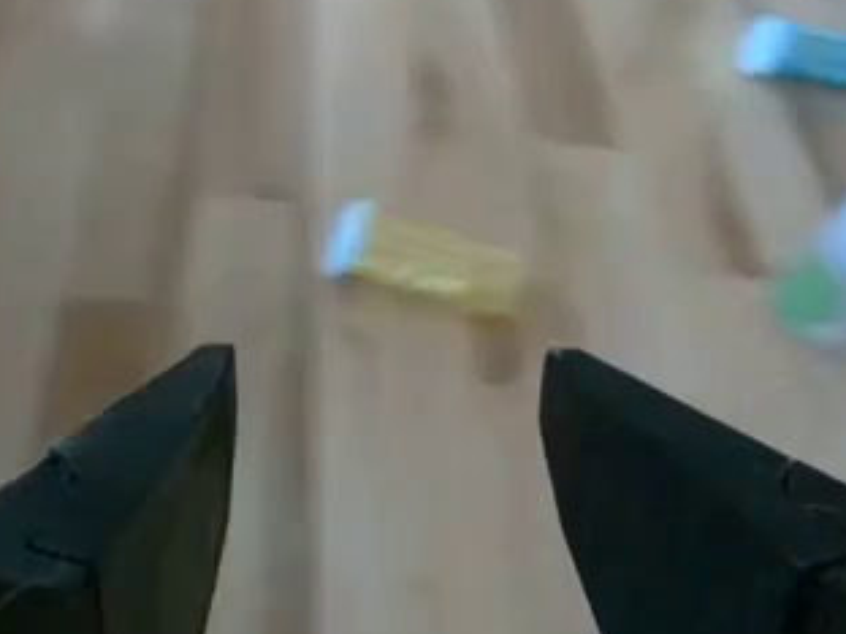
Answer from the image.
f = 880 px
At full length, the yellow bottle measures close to 2.9 in.
